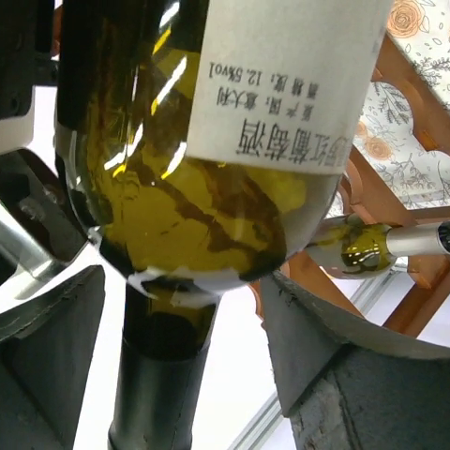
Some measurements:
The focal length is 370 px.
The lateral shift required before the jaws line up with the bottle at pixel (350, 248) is 175 mm right.
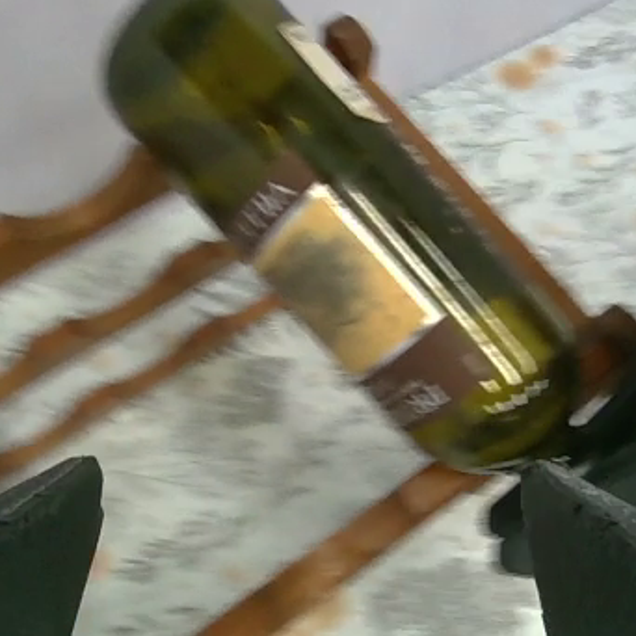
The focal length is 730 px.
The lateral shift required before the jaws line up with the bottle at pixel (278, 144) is 11 mm left.
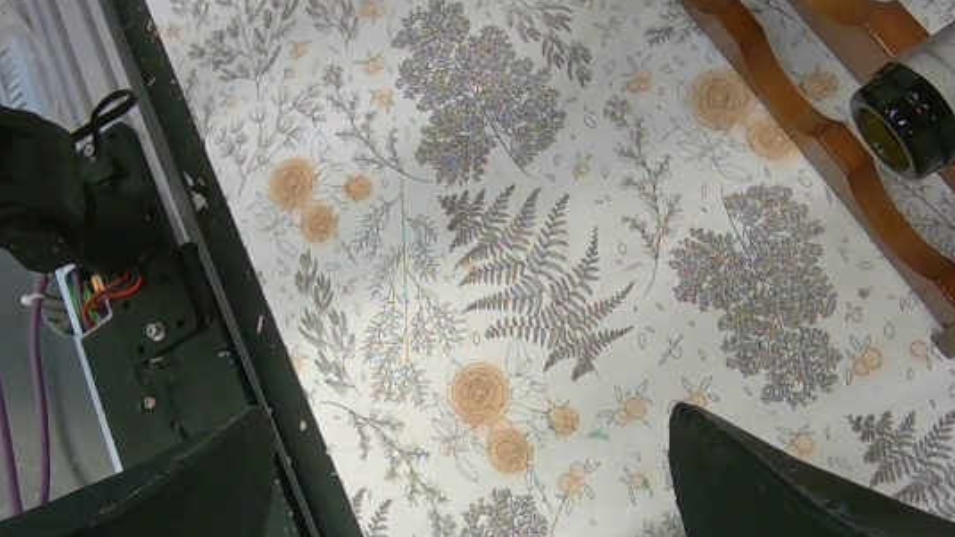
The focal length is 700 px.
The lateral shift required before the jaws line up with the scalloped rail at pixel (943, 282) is 234 mm right.
